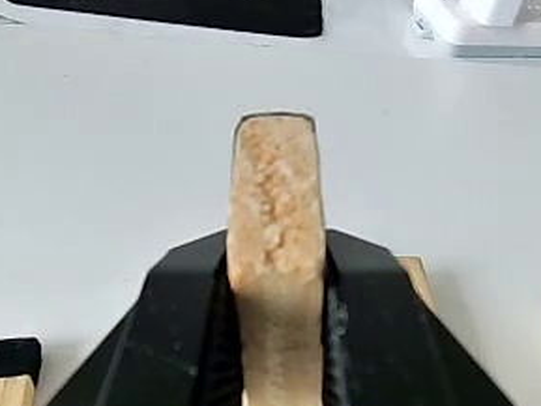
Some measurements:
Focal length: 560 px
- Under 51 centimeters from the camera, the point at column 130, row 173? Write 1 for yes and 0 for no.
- 1
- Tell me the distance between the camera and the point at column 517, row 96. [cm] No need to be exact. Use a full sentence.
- In this image, the depth of the point at column 517, row 96 is roughly 38 centimeters.
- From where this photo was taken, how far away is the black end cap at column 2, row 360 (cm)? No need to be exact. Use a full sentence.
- In camera coordinates, the black end cap at column 2, row 360 has a depth of 19 centimeters.
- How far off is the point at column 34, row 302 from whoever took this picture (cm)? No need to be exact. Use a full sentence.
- The range from the camera to the point at column 34, row 302 is 22 centimeters.
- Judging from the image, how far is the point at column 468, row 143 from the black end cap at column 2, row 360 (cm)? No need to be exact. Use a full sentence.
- Taking depth into account, the point at column 468, row 143 and the black end cap at column 2, row 360 are 27 centimeters apart.
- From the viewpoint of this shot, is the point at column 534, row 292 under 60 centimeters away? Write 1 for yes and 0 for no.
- 1
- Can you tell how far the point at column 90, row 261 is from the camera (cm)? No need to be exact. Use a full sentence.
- In camera coordinates, the point at column 90, row 261 has a depth of 24 centimeters.
